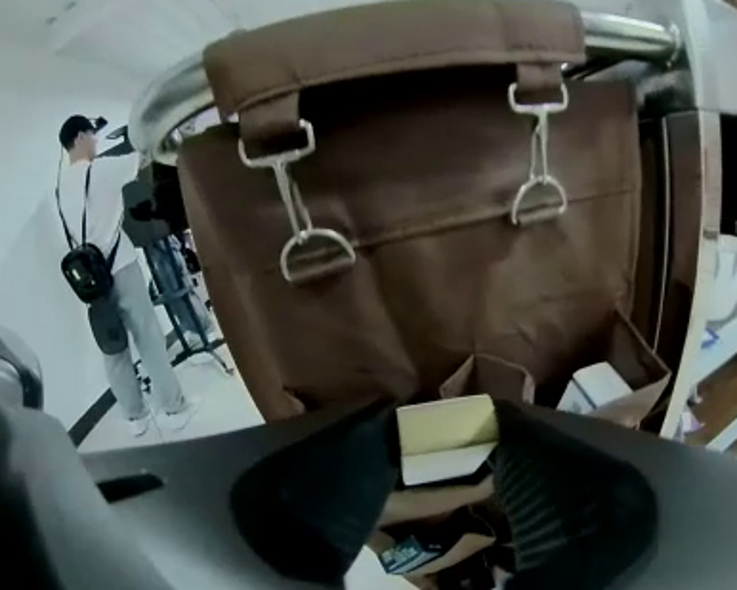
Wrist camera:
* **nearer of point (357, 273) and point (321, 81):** point (321, 81)
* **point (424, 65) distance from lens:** 8.1 cm
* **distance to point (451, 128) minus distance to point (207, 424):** -185.5 cm
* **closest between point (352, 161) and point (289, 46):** point (289, 46)
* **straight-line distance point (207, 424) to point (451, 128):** 241.5 cm
